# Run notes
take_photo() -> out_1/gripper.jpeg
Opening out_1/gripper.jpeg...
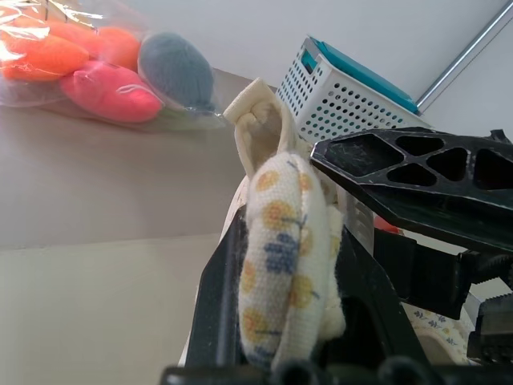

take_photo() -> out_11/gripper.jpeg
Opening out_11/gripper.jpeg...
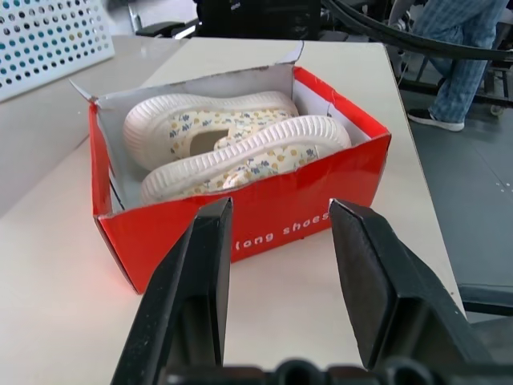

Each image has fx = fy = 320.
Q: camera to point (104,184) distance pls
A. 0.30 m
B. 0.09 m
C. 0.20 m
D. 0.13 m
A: C. 0.20 m
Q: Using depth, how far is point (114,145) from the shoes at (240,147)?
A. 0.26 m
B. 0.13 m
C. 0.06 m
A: B. 0.13 m
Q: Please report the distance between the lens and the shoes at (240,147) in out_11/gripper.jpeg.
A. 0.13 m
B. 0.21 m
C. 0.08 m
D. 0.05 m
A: B. 0.21 m
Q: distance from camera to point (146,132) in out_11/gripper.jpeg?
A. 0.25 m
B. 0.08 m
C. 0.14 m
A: A. 0.25 m
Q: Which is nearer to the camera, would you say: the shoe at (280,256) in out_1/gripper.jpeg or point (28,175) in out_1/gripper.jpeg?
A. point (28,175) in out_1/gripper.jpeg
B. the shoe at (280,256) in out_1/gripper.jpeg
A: B. the shoe at (280,256) in out_1/gripper.jpeg
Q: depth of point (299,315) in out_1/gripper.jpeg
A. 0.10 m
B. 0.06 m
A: B. 0.06 m
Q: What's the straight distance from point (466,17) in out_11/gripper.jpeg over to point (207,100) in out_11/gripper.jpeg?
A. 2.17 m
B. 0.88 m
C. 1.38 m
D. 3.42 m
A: C. 1.38 m
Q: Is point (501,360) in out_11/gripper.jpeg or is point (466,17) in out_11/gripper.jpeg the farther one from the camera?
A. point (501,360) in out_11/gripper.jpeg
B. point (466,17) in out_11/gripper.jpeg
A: B. point (466,17) in out_11/gripper.jpeg
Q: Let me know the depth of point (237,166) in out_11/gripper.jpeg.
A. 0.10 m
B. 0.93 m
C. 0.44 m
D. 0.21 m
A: D. 0.21 m
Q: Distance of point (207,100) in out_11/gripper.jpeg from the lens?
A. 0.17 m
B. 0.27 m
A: B. 0.27 m
